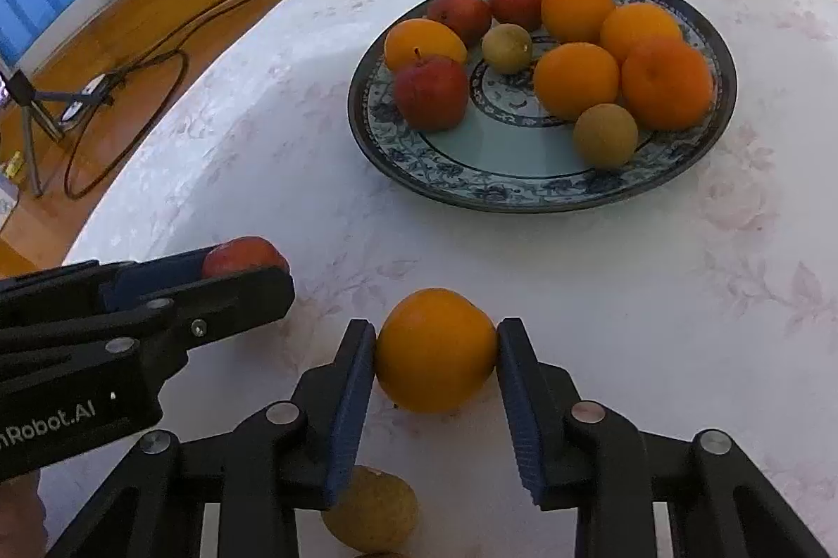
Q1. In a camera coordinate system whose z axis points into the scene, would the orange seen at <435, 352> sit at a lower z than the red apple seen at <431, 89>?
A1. Yes.

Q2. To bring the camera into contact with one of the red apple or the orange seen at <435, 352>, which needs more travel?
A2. The red apple.

